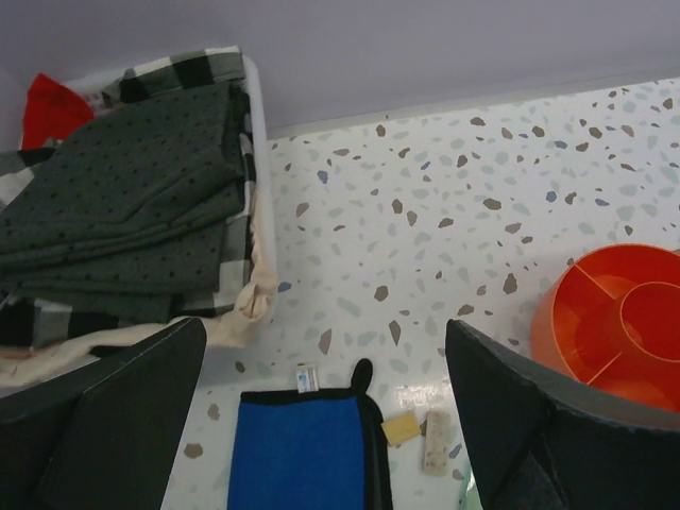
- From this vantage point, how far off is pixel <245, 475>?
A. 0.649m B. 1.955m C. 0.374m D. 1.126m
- C. 0.374m
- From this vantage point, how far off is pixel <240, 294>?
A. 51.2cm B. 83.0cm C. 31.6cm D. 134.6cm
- C. 31.6cm
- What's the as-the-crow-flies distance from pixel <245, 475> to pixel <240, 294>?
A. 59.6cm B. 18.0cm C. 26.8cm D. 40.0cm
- B. 18.0cm
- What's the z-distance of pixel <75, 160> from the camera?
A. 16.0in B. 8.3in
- A. 16.0in
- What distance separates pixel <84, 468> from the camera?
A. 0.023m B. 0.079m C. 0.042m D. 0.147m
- B. 0.079m
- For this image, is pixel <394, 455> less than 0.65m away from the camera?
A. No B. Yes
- B. Yes
